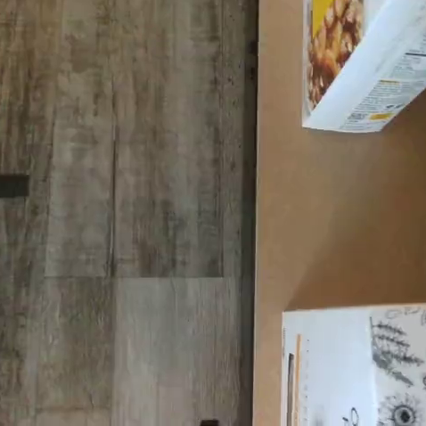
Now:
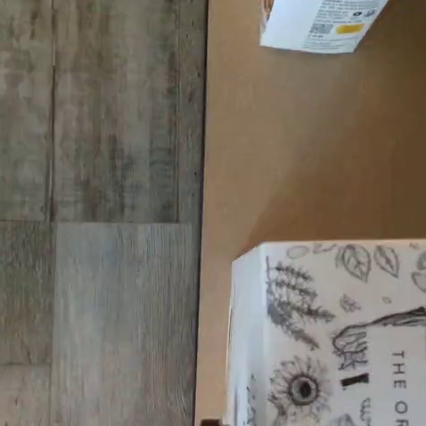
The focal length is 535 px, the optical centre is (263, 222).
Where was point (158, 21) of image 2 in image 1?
[204, 101]
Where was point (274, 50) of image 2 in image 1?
[313, 130]
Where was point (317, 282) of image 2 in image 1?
[409, 336]
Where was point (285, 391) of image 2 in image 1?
[390, 418]
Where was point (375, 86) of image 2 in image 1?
[399, 160]
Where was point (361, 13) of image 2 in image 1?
[393, 106]
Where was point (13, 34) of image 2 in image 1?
[79, 112]
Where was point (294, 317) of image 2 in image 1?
[394, 363]
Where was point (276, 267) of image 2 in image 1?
[378, 325]
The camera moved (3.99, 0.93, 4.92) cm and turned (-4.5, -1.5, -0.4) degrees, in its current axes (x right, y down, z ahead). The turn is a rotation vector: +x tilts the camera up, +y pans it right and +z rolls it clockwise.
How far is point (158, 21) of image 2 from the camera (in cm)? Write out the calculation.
Same point in image 1: (204, 101)
Lens distortion: small
With the camera's turn undone = (204, 101) rotated by (4.5, 1.5, 0.4) degrees = (218, 56)
Parallax in x = 218 − 158 = 60 px
Pixels from centre = 218 − 263 = -45 px
Depth = (focal length × move right − pixels from centre × move ahead) / parallax = (535 × 3.99 − (-45) × 4.92) / 60 = (2134.65 − (-221.4)) / 60 = 2356.05 / 60 = 39.3 cm
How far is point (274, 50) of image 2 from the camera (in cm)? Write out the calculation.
Same point in image 1: (313, 130)
Lens distortion: small
With the camera's turn undone = (313, 130) rotated by (4.5, 1.5, 0.4) degrees = (329, 86)
Parallax in x = 329 − 274 = 55 px
Pixels from centre = 329 − 263 = 66 px
Depth = (focal length × move right − pixels from centre × move ahead) / parallax = (535 × 3.99 − 66 × 4.92) / 55 = (2134.65 − 324.72) / 55 = 1809.93 / 55 = 32.9 cm
